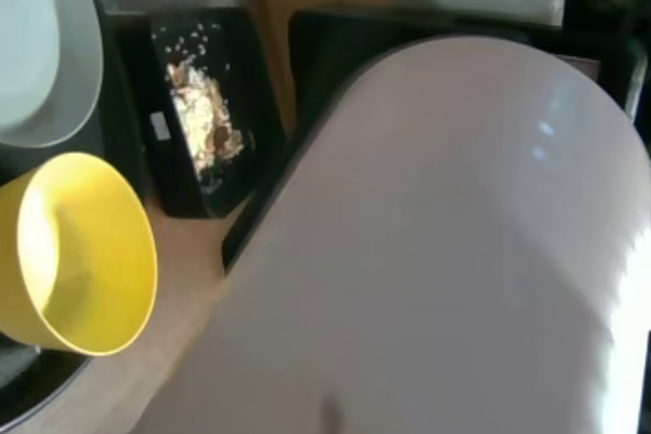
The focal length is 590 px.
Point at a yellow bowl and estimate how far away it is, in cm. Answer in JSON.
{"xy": [59, 248], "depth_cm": 37.9}
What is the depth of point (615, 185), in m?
0.09
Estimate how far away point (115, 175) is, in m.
0.38
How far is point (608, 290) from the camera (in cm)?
7.7
